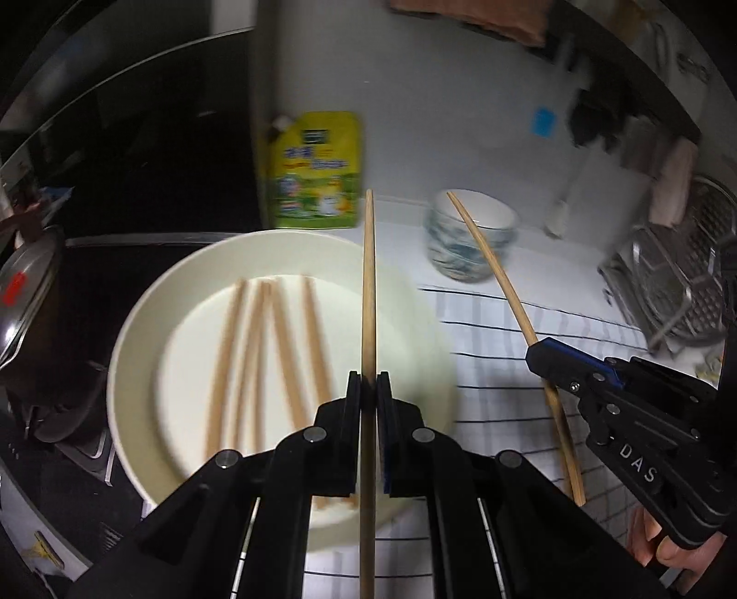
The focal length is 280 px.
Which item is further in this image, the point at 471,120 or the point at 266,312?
the point at 471,120

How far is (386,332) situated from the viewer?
286 mm

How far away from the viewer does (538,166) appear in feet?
1.126

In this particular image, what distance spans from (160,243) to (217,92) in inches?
10.54

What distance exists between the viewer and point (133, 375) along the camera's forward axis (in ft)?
0.611

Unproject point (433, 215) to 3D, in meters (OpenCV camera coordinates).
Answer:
(0.079, -0.114, 0.324)

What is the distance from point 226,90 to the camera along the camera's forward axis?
0.694 ft

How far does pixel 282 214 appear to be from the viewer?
392mm

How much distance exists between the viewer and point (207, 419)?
0.676ft

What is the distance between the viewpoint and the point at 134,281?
0.311m

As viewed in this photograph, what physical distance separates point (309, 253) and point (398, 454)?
0.829ft

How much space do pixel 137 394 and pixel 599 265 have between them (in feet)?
2.604

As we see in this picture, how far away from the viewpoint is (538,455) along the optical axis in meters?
0.239

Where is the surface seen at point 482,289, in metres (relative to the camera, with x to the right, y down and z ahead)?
(0.162, -0.029, 0.379)

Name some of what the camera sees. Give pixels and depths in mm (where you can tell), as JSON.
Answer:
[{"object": "cream plate", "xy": [134, 349], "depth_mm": 192}, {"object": "white checked cloth", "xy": [506, 368], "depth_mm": 302}, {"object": "pot lid", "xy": [27, 286]}, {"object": "metal dish rack", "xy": [681, 286]}, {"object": "patterned bowl", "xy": [469, 240]}, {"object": "yellow-green pouch", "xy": [318, 170], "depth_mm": 358}]

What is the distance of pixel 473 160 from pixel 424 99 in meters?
0.118

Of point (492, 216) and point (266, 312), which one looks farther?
point (492, 216)

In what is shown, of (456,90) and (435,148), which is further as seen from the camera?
(435,148)
